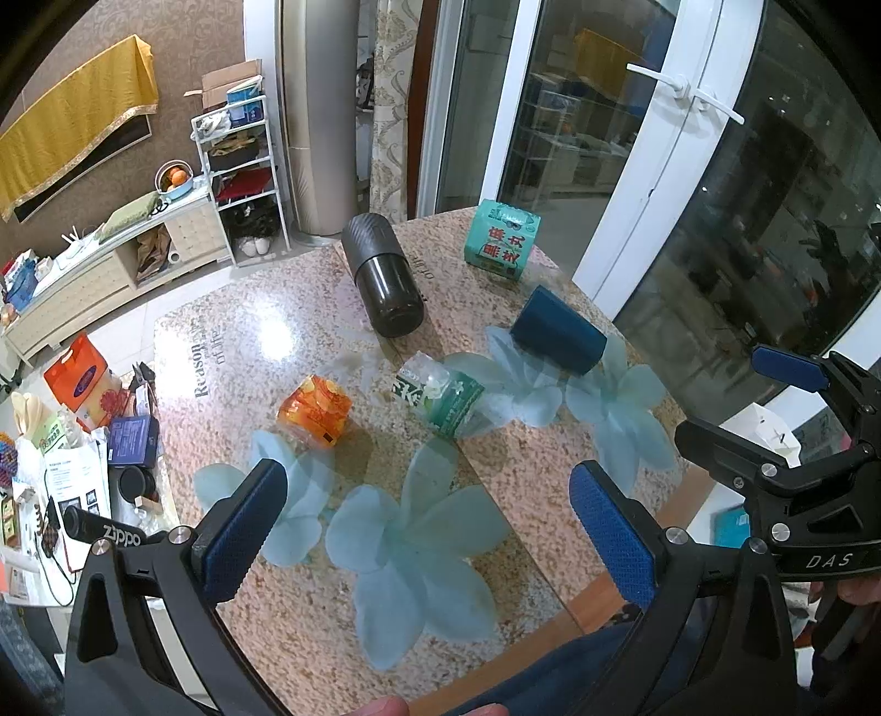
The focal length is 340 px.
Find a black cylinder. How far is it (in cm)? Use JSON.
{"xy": [374, 254], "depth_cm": 40.1}
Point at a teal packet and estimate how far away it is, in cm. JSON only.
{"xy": [502, 232], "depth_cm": 43.7}
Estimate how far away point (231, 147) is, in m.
1.028
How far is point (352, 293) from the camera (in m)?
0.460
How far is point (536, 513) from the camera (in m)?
0.324
